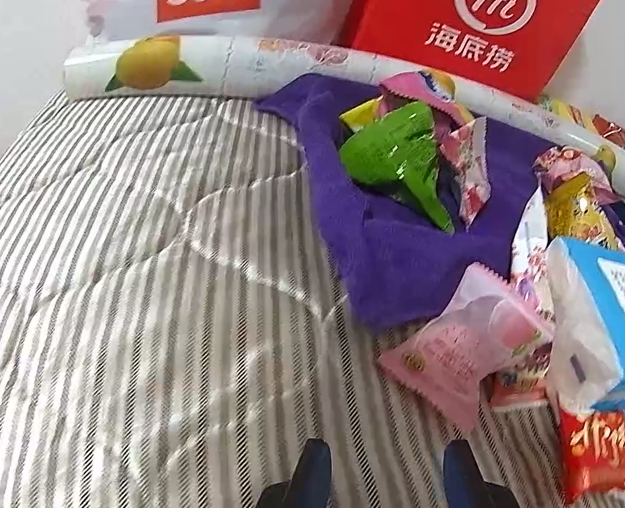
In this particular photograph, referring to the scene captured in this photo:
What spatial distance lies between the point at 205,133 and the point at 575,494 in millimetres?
324

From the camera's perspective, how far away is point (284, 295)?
199 millimetres

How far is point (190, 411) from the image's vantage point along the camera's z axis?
0.15m

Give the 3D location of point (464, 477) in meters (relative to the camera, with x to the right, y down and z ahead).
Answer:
(0.037, 0.054, 0.083)

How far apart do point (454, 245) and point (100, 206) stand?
203 mm

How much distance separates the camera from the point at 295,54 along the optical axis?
0.32 m

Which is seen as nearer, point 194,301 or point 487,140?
point 194,301

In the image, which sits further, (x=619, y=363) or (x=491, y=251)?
(x=491, y=251)

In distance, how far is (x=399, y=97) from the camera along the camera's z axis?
0.787 feet

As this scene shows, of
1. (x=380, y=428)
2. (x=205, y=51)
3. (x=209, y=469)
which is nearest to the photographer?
(x=209, y=469)

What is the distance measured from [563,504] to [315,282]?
0.17m

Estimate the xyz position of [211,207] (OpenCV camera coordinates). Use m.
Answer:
(-0.060, -0.029, 0.237)

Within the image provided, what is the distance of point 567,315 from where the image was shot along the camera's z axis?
17.6cm

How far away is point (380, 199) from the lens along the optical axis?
258 millimetres

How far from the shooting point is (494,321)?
0.546 feet

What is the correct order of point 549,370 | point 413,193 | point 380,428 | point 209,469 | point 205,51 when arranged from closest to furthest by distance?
point 209,469 < point 380,428 < point 549,370 < point 413,193 < point 205,51

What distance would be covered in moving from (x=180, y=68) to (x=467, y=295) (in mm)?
285

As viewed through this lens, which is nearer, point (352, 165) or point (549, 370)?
point (549, 370)

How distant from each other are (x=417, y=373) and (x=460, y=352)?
0.071 feet

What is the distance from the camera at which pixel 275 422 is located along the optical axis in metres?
0.15

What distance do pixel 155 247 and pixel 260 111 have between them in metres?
0.18

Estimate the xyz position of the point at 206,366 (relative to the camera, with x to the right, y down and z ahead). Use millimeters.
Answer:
(-46, 45, 163)

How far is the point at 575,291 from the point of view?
6.80 inches
